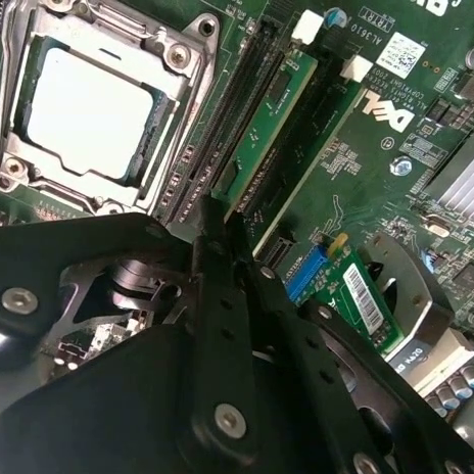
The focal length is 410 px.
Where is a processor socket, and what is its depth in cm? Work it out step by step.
Pixel: (103, 86)
Edge pixels: (0, 93), (194, 119)
Size in pixels = √((194 - 0)² + (119 - 93)²) = 196 px
True size ≈ 7.8 cm
Distance from the camera = focal length · true size / size in pixels = 410 · 7.8 / 196 = 16.3 cm
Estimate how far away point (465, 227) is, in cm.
17.3
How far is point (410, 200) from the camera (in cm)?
16.9
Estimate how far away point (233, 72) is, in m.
0.150
